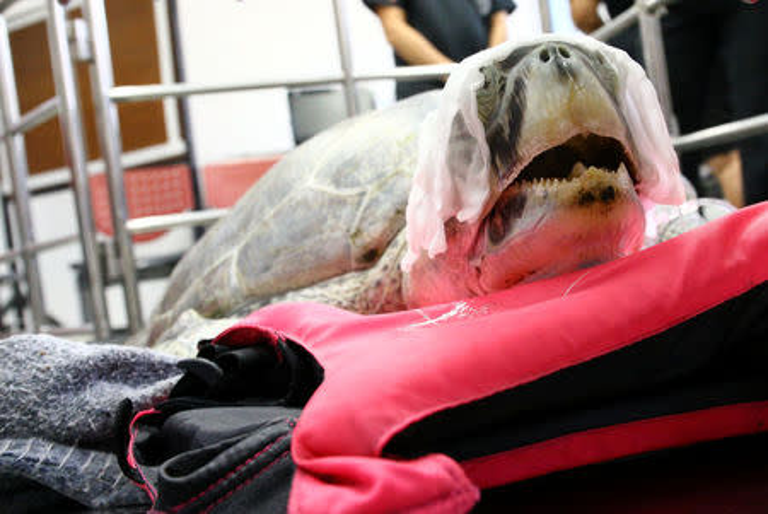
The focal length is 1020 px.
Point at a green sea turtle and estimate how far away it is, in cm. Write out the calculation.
Position in the image: (444, 195)
Endpoints: (152, 318), (659, 113)
Apparent size = √((659 − 152)² + (318 − 113)²) = 547 px
Physical size ≈ 55.0 cm
Distance = focal length × physical size ÷ apparent size = 1020 × 55.0 ÷ 547 = 102.6 cm
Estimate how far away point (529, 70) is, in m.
0.95
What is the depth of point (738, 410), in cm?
84.1
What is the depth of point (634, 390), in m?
0.83
